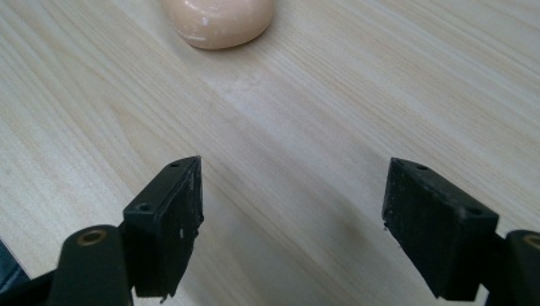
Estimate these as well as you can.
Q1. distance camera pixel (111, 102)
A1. Somewhere near 0.138 meters.

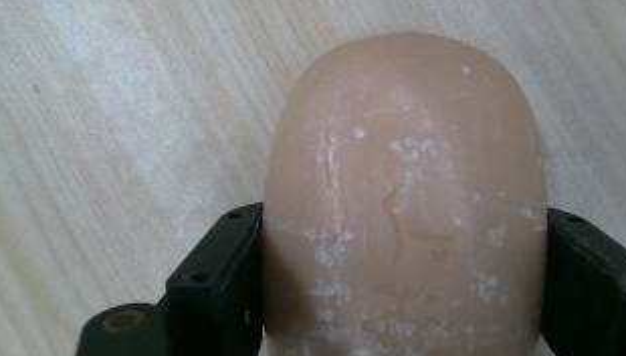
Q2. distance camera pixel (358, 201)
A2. Somewhere near 0.068 meters.

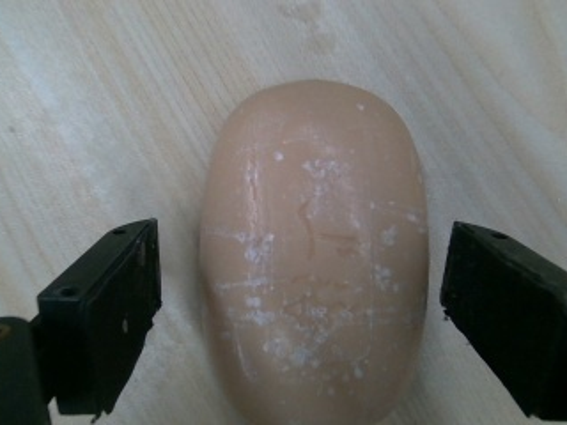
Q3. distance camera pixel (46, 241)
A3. Somewhere near 0.111 meters.

